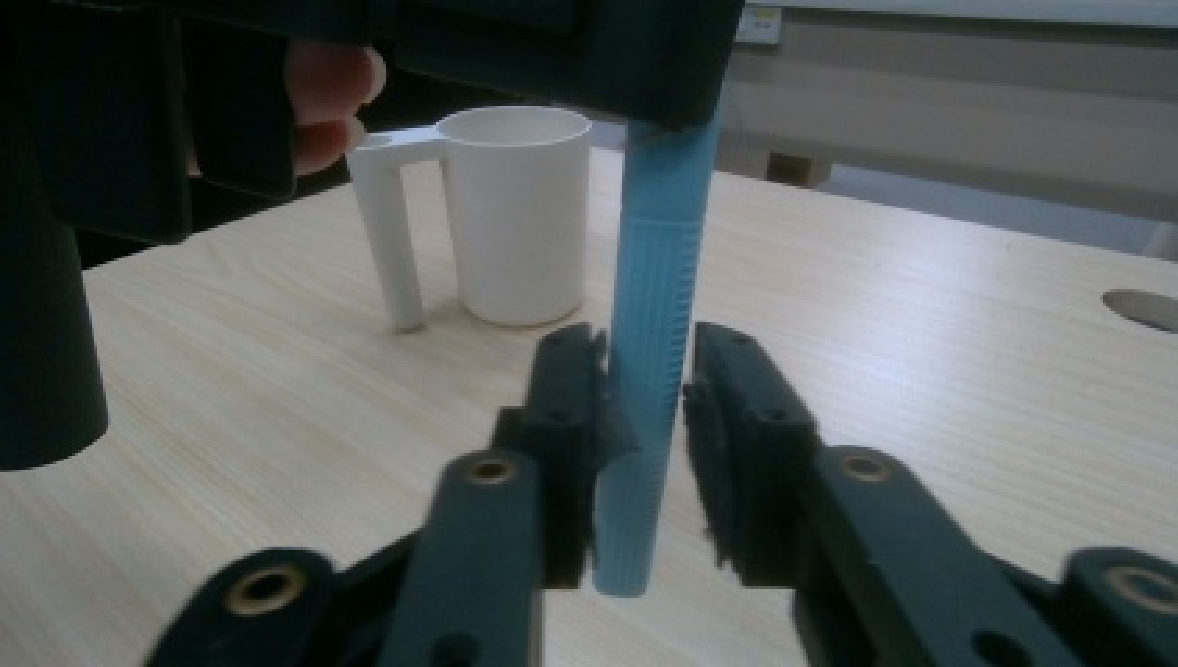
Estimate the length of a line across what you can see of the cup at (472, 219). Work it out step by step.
Physical size ≈ 10.5 cm
Opposite edges: (468, 113), (476, 316)
Apparent size = sqrt((476 - 468)^2 + (316 - 113)^2) = 203 px
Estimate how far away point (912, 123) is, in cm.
149.2
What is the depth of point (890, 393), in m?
0.274
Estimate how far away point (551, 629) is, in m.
0.180
